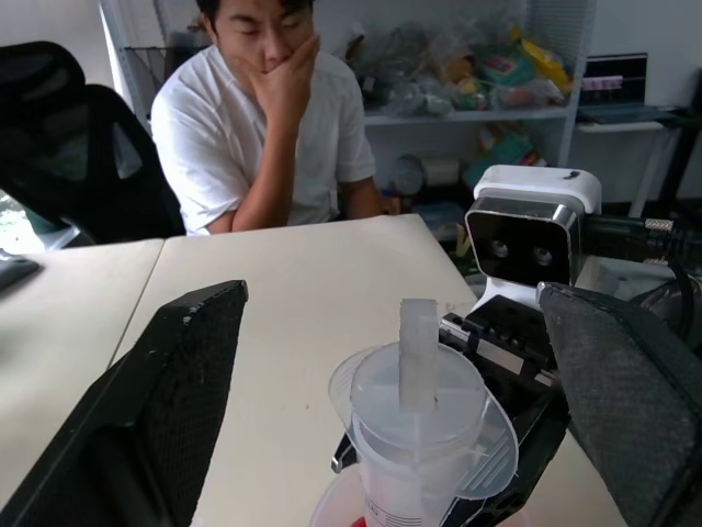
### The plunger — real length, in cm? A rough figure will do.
3

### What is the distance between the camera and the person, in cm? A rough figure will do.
81

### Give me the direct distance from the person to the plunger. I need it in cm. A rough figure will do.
78

